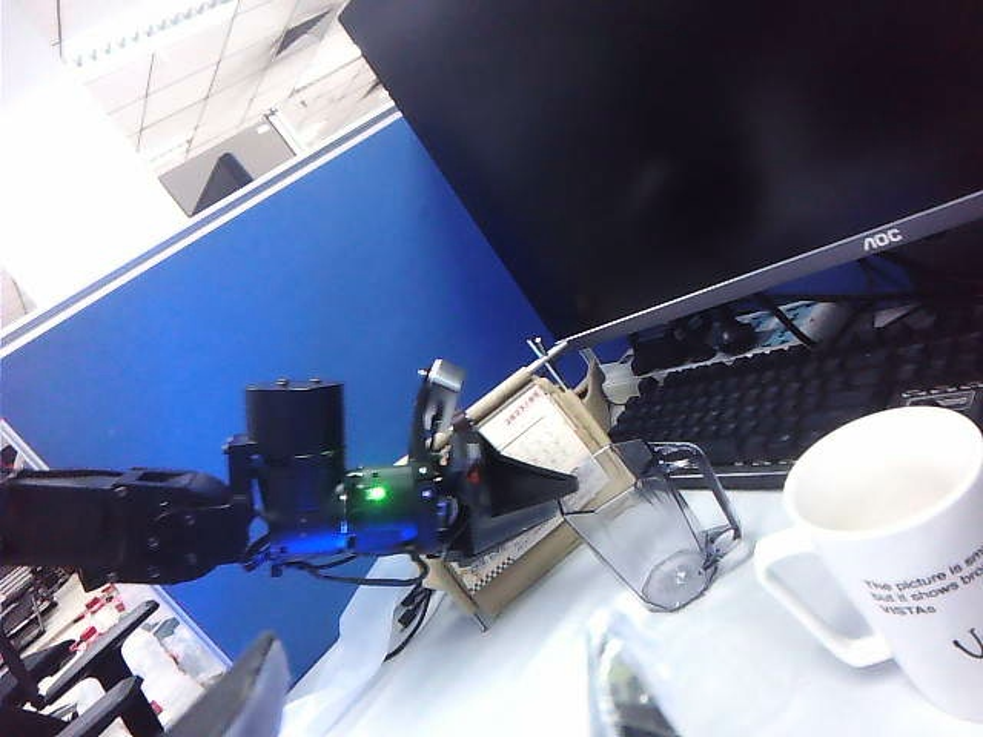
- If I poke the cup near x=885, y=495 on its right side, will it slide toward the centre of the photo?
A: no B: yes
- B
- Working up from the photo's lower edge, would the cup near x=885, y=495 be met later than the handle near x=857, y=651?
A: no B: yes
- B
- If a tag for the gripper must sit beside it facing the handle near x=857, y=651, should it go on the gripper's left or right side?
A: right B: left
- A
